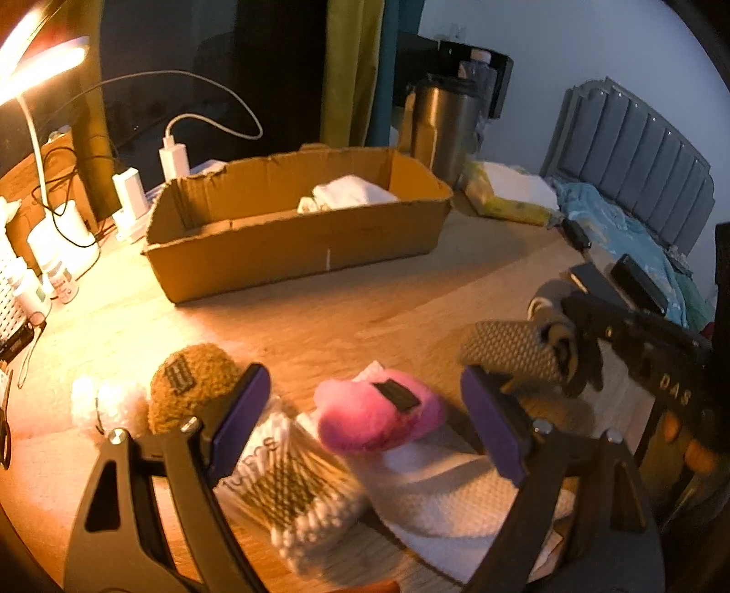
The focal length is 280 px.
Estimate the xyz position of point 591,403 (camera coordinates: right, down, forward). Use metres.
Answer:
(0.199, 0.093, 0.167)

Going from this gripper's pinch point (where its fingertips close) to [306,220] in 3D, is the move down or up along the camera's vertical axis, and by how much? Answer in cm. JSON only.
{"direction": "up", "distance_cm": 8.6}

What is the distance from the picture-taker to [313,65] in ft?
2.214

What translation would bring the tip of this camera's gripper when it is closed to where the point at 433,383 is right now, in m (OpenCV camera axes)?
(0.049, 0.026, 0.052)

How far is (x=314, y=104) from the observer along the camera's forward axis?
0.791m

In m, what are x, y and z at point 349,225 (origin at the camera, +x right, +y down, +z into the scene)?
(-0.010, -0.052, 0.204)

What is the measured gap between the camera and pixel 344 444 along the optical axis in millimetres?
116

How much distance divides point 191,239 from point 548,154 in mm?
2148

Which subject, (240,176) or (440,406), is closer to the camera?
(440,406)

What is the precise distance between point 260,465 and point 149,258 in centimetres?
15.6

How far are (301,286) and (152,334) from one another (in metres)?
0.139

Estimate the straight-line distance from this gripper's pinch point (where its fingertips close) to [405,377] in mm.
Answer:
34

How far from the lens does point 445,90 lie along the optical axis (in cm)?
25.4

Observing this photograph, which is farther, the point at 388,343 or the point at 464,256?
the point at 464,256

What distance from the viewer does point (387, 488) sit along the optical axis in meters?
0.110

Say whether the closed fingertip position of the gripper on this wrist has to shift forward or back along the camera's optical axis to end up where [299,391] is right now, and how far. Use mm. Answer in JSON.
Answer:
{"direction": "forward", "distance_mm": 41}

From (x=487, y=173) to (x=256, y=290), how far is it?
0.309 m

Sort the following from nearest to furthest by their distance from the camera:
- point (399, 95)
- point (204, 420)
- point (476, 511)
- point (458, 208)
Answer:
point (204, 420) → point (476, 511) → point (458, 208) → point (399, 95)

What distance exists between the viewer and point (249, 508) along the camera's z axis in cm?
9.5

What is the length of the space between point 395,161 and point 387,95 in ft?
2.534

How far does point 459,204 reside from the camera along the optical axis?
35.9 cm

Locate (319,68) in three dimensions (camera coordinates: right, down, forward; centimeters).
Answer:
(-14.1, -74.4, 68.7)

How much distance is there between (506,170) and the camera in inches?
12.56

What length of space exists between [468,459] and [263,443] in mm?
112

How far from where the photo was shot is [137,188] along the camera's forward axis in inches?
9.04

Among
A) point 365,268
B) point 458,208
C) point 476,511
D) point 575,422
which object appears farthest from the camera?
point 458,208

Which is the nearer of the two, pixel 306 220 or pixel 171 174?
pixel 306 220
